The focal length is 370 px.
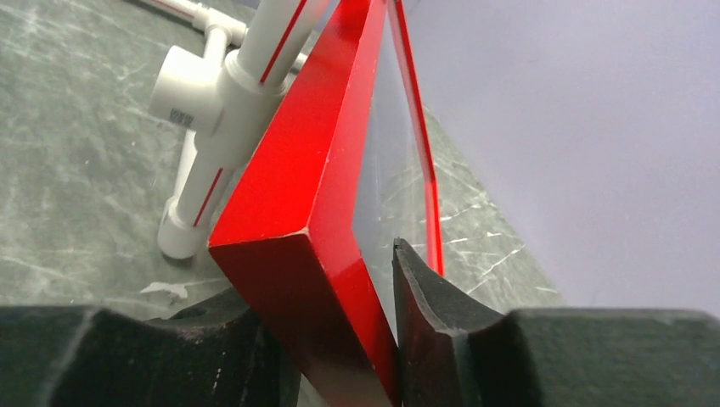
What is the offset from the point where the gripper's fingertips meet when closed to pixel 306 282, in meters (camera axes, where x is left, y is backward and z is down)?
(0.006, 0.079, -0.003)

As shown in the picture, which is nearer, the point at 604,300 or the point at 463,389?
the point at 463,389

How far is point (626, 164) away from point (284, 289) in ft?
2.086

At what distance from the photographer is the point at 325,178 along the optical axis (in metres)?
0.076

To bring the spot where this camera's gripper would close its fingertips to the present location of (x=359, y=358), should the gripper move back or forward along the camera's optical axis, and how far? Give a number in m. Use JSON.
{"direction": "back", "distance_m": 0.062}

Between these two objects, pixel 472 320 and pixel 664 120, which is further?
pixel 664 120

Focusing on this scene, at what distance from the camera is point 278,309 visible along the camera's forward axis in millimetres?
76

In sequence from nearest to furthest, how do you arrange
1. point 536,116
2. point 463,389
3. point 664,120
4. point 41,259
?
point 463,389 < point 41,259 < point 664,120 < point 536,116

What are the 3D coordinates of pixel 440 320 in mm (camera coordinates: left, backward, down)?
(-14, -71, 23)

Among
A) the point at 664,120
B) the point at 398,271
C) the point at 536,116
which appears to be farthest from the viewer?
the point at 536,116

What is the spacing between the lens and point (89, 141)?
317 millimetres

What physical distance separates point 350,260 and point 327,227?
1.4 centimetres

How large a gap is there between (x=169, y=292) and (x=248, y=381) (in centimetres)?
24.6

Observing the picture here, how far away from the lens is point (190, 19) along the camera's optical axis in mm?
496

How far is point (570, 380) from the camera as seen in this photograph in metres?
0.030

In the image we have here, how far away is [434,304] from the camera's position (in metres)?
0.081

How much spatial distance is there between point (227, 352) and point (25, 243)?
0.277 meters

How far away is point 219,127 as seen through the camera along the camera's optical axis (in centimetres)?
19.2

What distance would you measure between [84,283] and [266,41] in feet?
0.704

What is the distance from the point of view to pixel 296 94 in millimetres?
110

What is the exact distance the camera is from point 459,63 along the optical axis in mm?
762

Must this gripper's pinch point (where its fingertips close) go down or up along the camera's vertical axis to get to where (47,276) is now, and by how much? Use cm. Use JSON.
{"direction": "down", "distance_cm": 3.1}

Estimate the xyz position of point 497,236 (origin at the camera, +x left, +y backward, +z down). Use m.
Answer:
(-0.224, -0.626, 0.060)

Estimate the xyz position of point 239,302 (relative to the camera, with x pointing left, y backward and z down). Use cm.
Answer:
(2.9, -8.4, 2.3)

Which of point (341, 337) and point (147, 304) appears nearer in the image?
point (341, 337)

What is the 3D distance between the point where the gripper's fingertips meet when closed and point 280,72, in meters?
0.093

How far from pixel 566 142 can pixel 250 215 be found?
0.660 m
